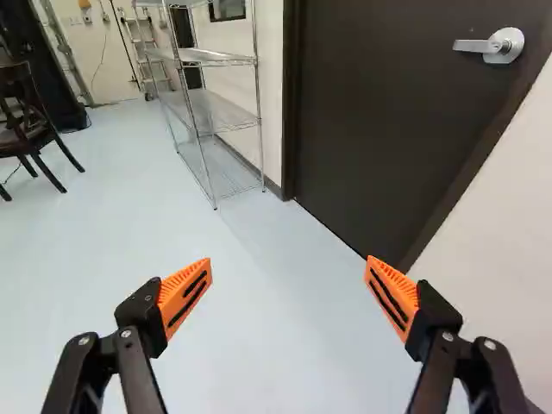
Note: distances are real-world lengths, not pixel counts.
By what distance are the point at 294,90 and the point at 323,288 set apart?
3.315ft

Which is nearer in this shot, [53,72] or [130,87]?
[53,72]

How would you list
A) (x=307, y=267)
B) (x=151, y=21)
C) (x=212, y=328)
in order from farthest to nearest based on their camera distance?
(x=151, y=21) > (x=307, y=267) > (x=212, y=328)

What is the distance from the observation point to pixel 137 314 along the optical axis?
111mm

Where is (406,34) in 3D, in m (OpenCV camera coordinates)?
(0.363, -0.540, 0.596)

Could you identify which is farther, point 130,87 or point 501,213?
point 130,87

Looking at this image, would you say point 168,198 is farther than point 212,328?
Yes

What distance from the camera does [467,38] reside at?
0.49 m

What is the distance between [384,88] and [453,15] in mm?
236

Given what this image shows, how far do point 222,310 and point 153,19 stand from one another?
582.7 cm

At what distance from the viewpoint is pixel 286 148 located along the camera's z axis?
4.136ft

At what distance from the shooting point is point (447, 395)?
0.258 feet

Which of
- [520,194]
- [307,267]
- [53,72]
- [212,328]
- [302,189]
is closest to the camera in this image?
[520,194]

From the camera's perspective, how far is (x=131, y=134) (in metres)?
2.70

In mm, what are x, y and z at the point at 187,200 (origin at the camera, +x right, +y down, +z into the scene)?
(-719, -123, 1531)

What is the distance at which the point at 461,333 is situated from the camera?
0.75m

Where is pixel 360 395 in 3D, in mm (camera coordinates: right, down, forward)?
(258, 605, 687)

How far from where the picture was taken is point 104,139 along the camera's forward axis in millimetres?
2581

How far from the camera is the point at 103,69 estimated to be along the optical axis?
406.5cm

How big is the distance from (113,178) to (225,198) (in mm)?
1142

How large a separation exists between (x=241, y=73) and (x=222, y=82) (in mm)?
357

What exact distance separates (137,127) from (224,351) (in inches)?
132.73

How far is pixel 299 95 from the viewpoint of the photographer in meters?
1.06
